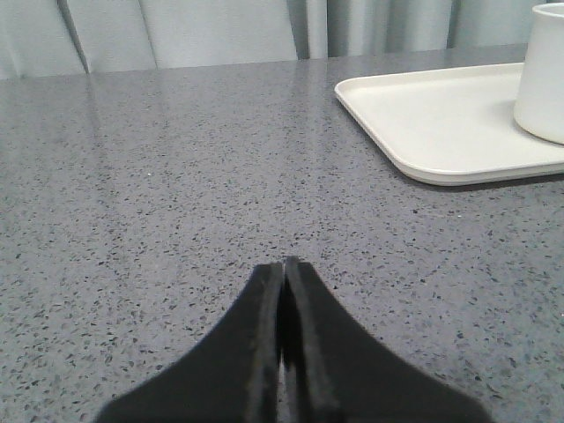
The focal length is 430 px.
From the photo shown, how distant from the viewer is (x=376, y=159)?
12.38 inches

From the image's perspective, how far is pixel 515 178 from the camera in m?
0.272

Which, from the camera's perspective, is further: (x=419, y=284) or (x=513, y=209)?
(x=513, y=209)

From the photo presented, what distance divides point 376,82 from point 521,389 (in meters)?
0.347

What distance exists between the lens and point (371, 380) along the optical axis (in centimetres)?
6.4

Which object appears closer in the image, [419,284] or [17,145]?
[419,284]

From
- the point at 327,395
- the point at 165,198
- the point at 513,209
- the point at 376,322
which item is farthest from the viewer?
the point at 165,198

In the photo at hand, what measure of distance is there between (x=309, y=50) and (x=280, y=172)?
1.153ft

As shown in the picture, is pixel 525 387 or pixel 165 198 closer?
pixel 525 387

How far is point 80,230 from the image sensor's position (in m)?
0.252

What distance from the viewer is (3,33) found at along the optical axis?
20.80 inches

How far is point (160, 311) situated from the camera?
193 mm

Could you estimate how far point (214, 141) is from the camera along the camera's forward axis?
35.8 cm

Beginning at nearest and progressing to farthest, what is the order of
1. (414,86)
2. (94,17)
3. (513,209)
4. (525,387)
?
1. (525,387)
2. (513,209)
3. (414,86)
4. (94,17)

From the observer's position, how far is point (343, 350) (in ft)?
0.242

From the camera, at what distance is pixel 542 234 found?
0.749 ft

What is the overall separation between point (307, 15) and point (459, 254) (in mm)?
450

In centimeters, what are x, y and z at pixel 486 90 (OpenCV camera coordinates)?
(20.0, -10.0, 42.9)

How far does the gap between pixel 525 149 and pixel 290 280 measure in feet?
0.900

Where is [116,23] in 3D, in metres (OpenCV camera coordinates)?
(-0.206, -0.209, 0.541)

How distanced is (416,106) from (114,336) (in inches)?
12.80

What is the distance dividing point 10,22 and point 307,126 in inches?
15.97

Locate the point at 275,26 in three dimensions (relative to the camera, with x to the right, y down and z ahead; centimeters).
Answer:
(-1.0, -21.7, 57.0)
